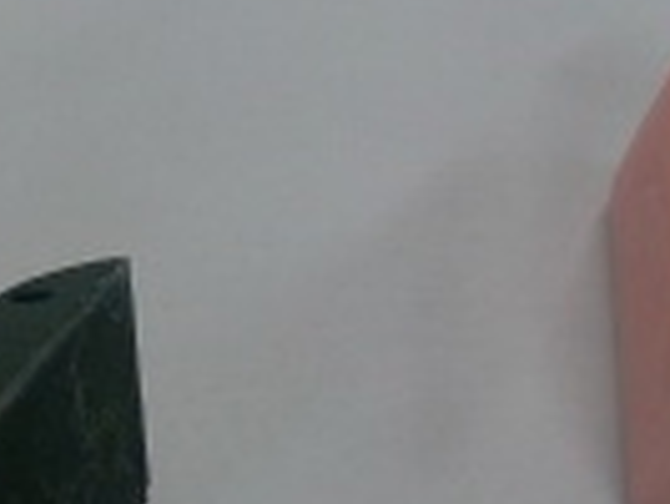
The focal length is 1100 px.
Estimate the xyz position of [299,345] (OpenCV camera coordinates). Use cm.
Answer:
(-0.6, 1.8, 20.8)

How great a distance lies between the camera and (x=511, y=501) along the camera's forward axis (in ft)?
0.64

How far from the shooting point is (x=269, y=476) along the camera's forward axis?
0.645 feet

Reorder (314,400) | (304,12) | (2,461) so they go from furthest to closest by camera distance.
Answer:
(304,12), (314,400), (2,461)

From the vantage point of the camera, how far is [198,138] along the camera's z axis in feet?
0.74

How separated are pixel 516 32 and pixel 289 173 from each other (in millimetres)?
60

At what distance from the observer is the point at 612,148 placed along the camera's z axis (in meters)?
0.23

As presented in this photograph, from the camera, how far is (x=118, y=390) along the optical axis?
10.4 centimetres

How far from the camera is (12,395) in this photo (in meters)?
0.08

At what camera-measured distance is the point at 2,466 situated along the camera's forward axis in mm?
79

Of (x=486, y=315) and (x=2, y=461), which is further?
(x=486, y=315)

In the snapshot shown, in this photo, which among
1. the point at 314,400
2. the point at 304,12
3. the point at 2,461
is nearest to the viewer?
the point at 2,461

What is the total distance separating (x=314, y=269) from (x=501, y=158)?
0.05m

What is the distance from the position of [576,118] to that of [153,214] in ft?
0.29

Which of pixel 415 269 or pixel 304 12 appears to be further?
pixel 304 12

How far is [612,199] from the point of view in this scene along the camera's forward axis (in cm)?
21.8

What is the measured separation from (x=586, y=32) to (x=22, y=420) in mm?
185

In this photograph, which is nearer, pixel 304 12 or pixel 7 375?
pixel 7 375

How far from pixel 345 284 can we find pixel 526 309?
0.117 ft

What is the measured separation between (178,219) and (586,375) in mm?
85

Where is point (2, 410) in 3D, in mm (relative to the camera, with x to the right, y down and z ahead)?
(-24, 12, 80)

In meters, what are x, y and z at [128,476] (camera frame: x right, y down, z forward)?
(-0.020, 0.022, 0.105)

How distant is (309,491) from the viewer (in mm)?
196
